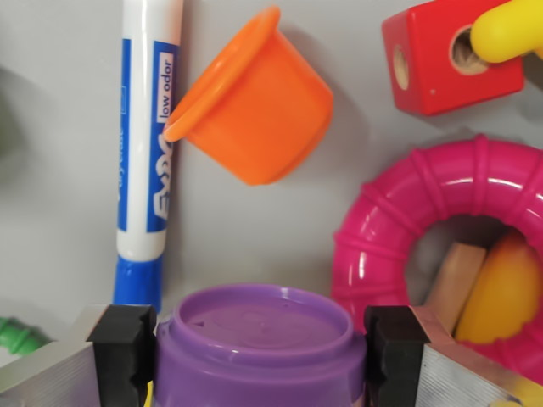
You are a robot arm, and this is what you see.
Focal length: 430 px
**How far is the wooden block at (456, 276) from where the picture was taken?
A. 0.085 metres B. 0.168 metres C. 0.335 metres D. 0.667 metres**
B

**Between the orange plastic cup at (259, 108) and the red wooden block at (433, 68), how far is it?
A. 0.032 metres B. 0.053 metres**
B

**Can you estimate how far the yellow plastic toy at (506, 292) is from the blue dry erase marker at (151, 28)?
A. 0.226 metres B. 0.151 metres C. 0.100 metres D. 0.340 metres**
B

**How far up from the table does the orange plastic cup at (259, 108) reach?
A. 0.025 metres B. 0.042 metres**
B

